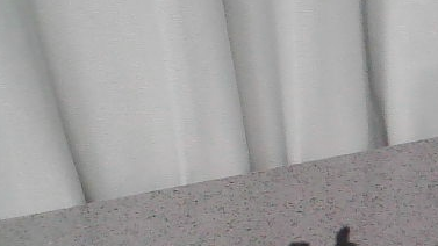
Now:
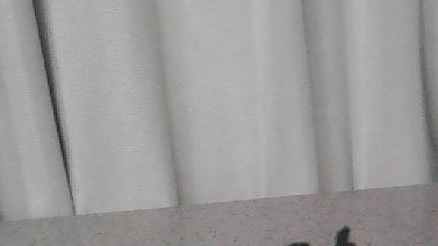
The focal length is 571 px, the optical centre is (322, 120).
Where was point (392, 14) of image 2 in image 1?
out of view
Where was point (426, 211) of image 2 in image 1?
[369, 198]
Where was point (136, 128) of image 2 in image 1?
[18, 124]
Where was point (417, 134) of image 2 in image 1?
[357, 96]
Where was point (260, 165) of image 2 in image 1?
[179, 150]
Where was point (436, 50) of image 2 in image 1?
[379, 1]
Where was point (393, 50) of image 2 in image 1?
[329, 8]
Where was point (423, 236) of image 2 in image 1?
[367, 240]
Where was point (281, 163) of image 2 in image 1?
[204, 146]
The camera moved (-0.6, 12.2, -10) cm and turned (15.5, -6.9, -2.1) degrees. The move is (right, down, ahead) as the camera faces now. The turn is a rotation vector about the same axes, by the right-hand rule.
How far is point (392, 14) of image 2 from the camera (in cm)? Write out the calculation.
In image 1: out of view, so can't triangulate
Estimated depth ≈ 63.3 cm
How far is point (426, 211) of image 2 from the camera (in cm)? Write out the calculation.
In image 1: (369, 198)
Lens distortion: small
Corrected for the turn = (369, 198) rotated by (-15.5, 6.9, 2.1) degrees = (440, 372)
Shift in y = 372 - 211 = 161 px
Pixels from centre = 372 - 120 = 252 px
Depth = (focal length * move down - pixels from centre * move ahead) / shift = (571 * 12.2 - 252 * (-10)) / 161 = (6966.2 - (-2520)) / 161 = 9486.2 / 161 = 58.9 cm
